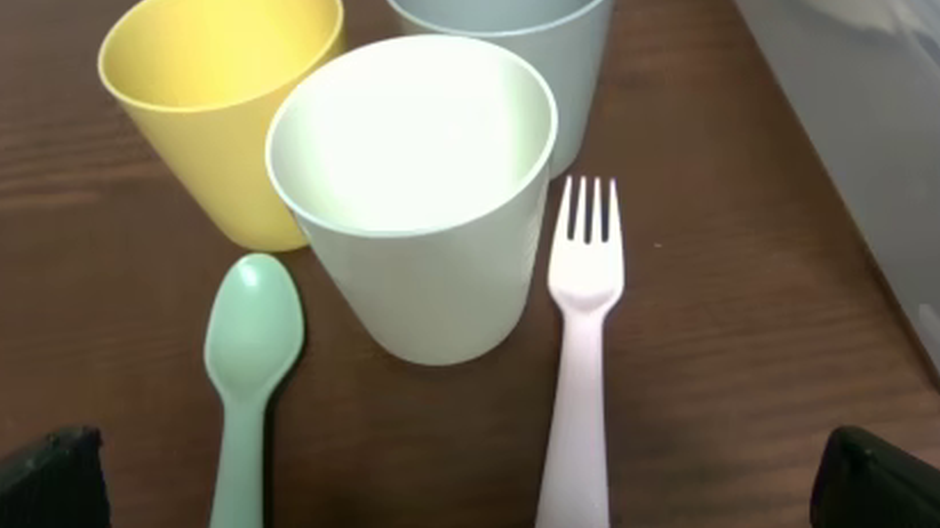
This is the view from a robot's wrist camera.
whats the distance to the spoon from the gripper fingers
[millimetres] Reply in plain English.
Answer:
166mm, roughly.
